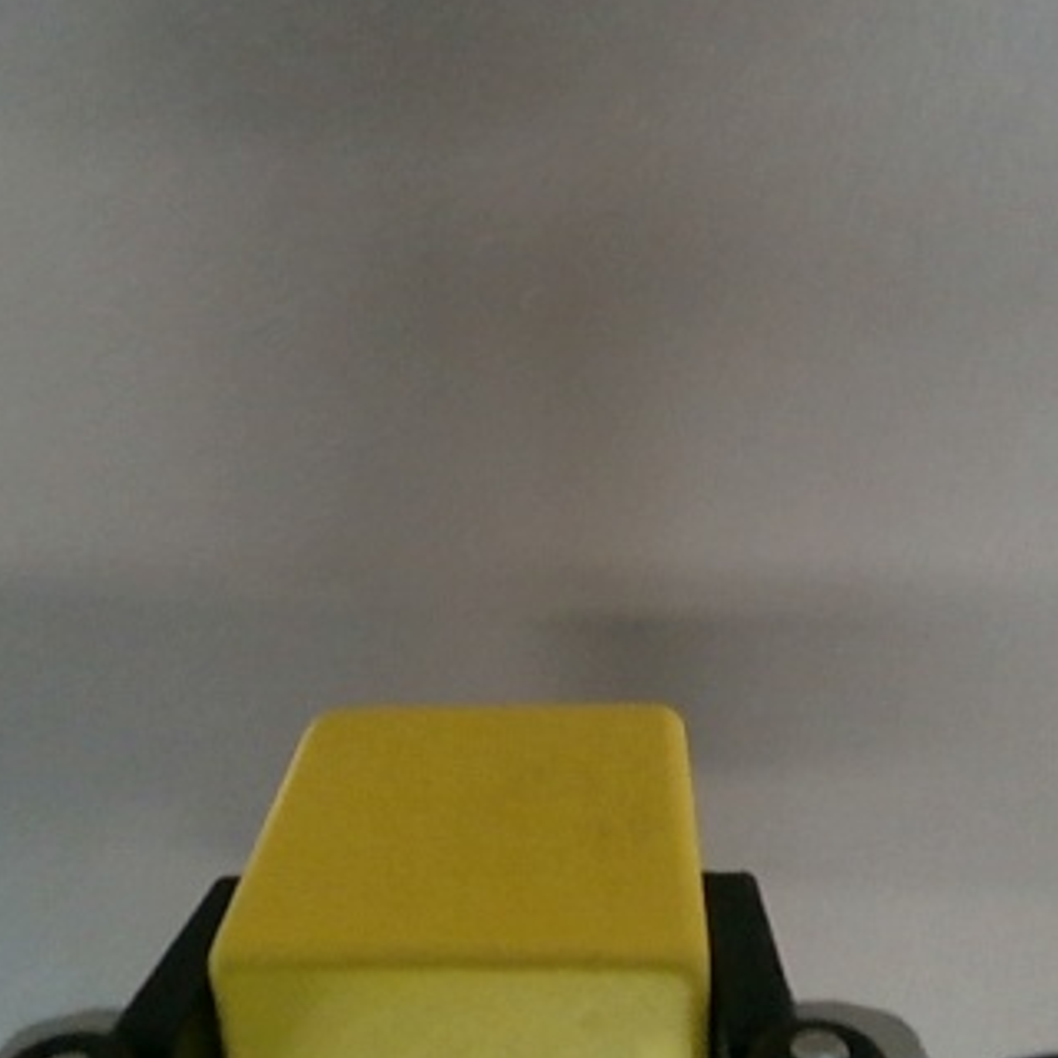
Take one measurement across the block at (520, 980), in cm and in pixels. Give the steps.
Physical size ≈ 4.6 cm
Opposite edges: (213, 980), (709, 980)
Size in pixels = 709 − 213 = 496 px
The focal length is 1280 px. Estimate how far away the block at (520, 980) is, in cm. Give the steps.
Depth = focal length × physical size ÷ size in pixels = 1280 × 4.6 ÷ 496 = 11.9 cm
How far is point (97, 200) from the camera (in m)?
0.17
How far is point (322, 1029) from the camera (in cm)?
12.0
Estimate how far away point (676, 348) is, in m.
0.17
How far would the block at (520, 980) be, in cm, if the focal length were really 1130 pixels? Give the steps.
Depth = focal length × physical size ÷ size in pixels = 1130 × 4.6 ÷ 496 = 10.5 cm
